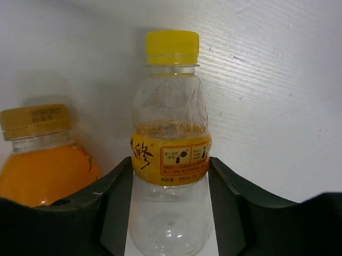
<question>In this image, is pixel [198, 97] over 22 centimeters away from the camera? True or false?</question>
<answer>False</answer>
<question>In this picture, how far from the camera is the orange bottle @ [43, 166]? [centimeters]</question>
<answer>12.4 centimeters</answer>
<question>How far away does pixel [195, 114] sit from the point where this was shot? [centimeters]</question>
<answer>13.0 centimeters</answer>
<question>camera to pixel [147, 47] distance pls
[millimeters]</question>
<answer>128 millimeters</answer>
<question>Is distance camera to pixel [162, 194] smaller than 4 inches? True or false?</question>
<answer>False</answer>
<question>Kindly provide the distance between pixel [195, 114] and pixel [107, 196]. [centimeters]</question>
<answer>7.0 centimeters</answer>
